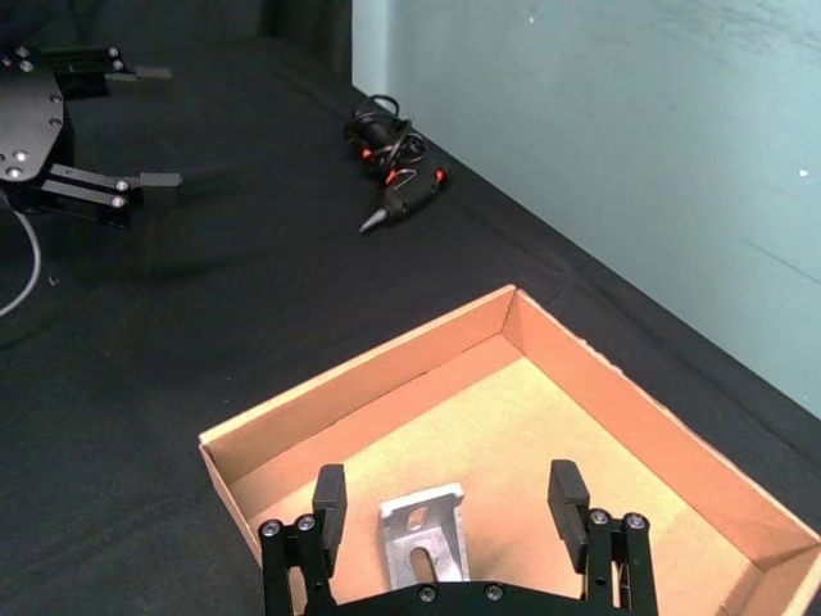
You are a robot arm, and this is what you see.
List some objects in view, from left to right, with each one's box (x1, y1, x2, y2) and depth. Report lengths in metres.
cardboard box: [200, 286, 821, 616], 0.301 m
silver metal bracket: [380, 483, 470, 589], 0.231 m

